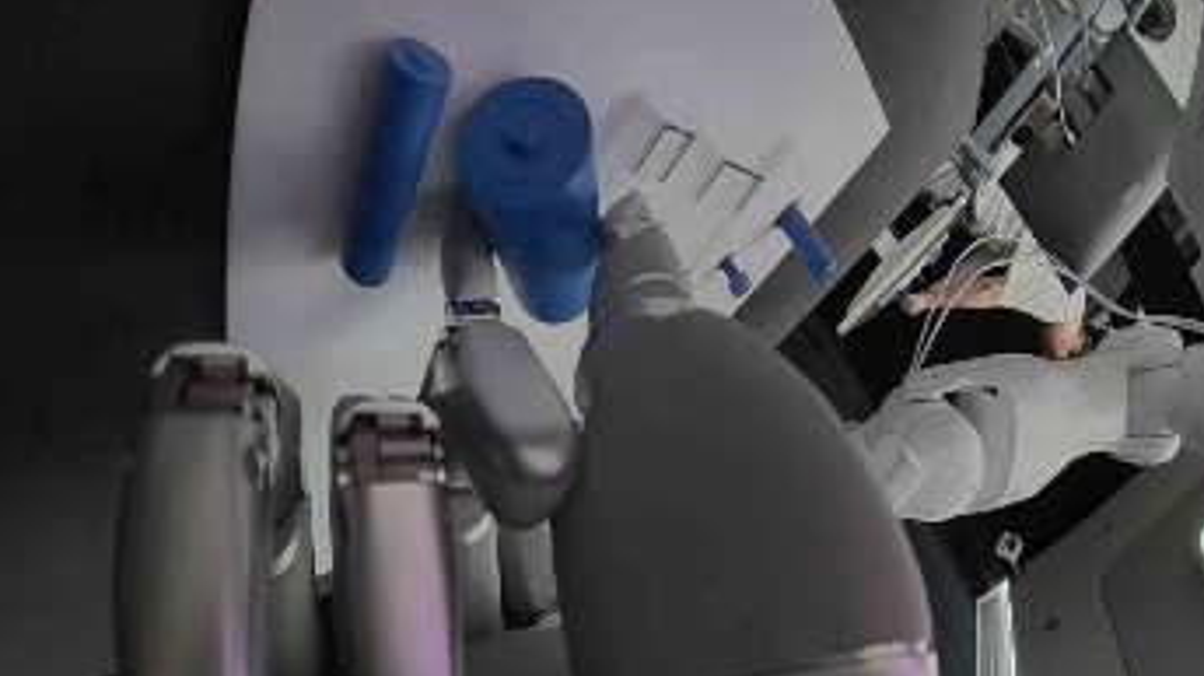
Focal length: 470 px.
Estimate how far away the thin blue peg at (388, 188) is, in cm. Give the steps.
True span ≈ 5.1 cm
Edges: (366, 286), (423, 44)
Span in the image = √((423 − 366)² + (286 − 44)²) = 249 px
Distance from the camera = focal length × true span ÷ span in the image = 470 × 5.1 ÷ 249 = 9.6 cm
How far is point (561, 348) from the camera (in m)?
0.242
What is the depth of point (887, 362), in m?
2.247
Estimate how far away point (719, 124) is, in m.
0.181
